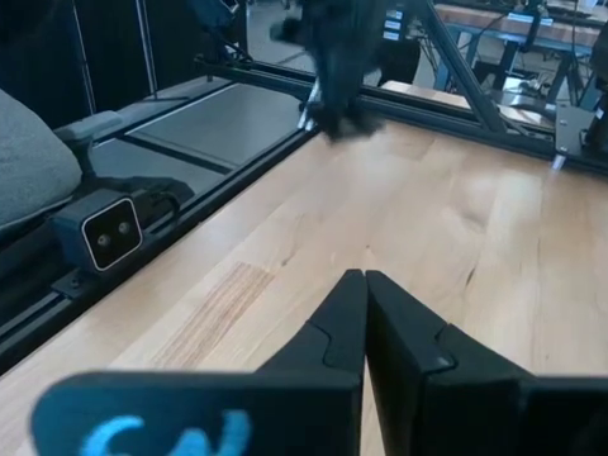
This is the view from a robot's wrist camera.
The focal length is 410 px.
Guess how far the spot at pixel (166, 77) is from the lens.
About 276.5cm from the camera.
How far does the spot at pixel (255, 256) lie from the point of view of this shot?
It's about 33.5cm away.
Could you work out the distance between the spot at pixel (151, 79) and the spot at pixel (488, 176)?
I'd say 262.4cm.
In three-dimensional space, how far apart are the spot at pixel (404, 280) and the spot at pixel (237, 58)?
Somewhere around 52.0cm.
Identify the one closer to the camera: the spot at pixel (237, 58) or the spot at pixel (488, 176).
Closer: the spot at pixel (488, 176)
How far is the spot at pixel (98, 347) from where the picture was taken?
25.6cm or so.
